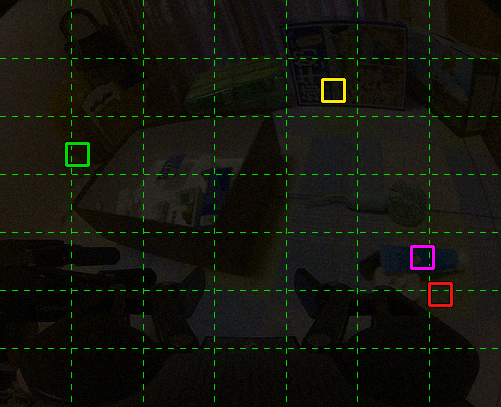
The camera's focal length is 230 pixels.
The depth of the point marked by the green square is 51.7 inches.
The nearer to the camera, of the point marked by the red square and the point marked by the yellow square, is the point marked by the red square.
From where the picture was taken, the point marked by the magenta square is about 9.3 inches away.
